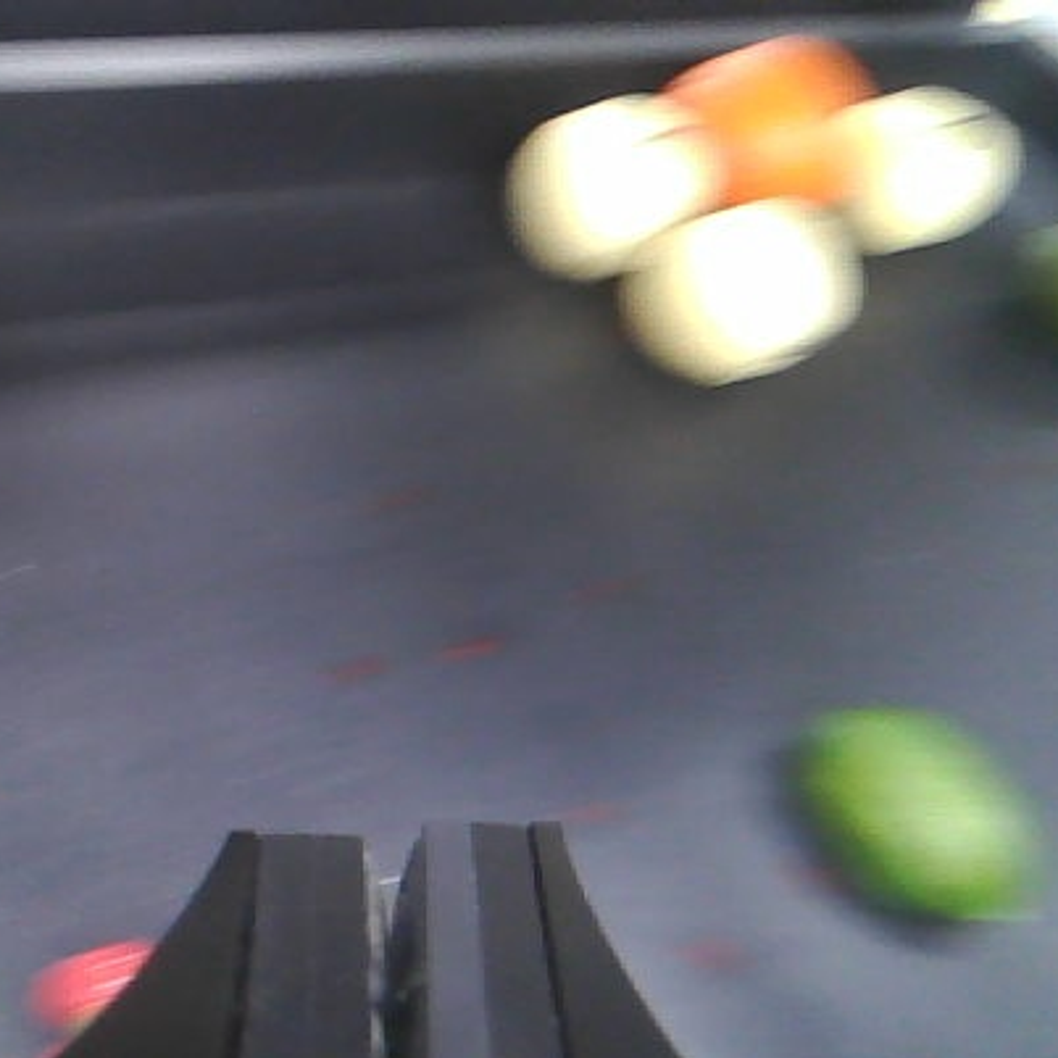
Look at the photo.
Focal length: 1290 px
Planning a pinch grasp: is the pale round fruit at <611, 172> narrower than the 4 cm finger gap?
[A] No [B] Yes
A
Find which of the green bumpy fruit at <922, 817> and the pale round fruit at <611, 172> lies farther from the camera.
[A] the green bumpy fruit [B] the pale round fruit
B
Estimate the real-world distance between the green bumpy fruit at <922, 817> and the pale round fruit at <611, 172>.
[A] 17.9 cm [B] 33.6 cm
B
